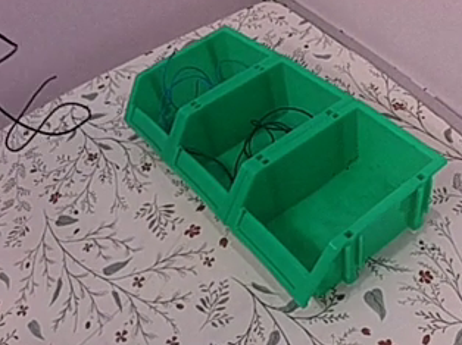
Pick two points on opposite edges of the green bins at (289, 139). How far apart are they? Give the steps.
Physical size ≈ 18.3 cm
Edge pixels: (213, 211), (342, 91)
Size in pixels = sqrt((342 - 213)^2 + (211 - 91)^2) = 176 px
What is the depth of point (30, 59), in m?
0.766
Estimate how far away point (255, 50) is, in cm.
57.9
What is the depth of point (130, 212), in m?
0.575
